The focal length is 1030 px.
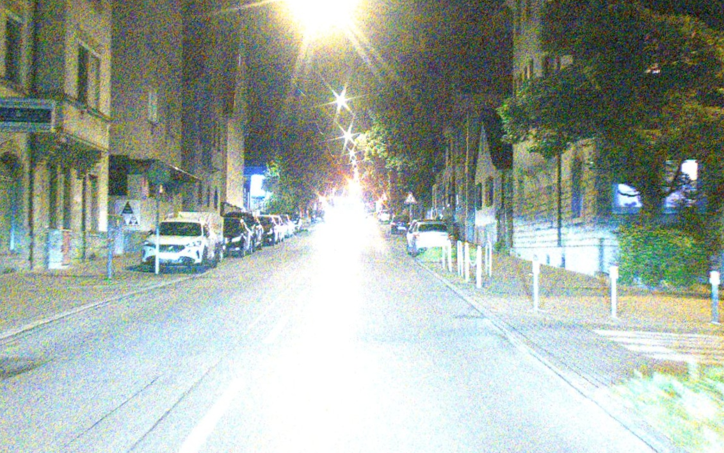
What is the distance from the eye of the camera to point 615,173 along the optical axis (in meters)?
27.9

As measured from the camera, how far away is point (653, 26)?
22.3 metres

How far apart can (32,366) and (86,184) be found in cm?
2185

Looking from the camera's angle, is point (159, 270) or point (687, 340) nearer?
point (687, 340)

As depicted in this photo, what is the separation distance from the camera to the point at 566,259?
1258 inches

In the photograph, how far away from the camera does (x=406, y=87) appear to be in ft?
208

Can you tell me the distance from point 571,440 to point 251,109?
224ft

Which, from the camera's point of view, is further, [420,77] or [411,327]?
[420,77]

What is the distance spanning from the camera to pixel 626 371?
417 inches

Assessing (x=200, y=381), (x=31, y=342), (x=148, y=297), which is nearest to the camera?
(x=200, y=381)

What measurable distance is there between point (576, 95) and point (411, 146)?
139ft

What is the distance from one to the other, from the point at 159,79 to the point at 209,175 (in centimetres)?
1327

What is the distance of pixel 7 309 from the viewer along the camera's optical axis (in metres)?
16.8

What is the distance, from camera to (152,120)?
43228mm

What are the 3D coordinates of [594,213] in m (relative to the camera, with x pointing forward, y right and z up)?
(28.27, 6.39, 0.35)

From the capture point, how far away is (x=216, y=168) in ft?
185

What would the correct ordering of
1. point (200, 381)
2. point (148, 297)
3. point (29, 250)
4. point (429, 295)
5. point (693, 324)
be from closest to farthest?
point (200, 381) < point (693, 324) < point (148, 297) < point (429, 295) < point (29, 250)

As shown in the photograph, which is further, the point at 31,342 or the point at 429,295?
the point at 429,295

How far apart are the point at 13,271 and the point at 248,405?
727 inches

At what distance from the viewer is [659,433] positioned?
7.26m

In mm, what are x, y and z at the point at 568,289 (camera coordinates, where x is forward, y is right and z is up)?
(22856, 4575, -1340)

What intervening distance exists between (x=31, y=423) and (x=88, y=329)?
655 cm

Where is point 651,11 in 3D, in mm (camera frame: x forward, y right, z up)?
(22410, 6346, 4463)
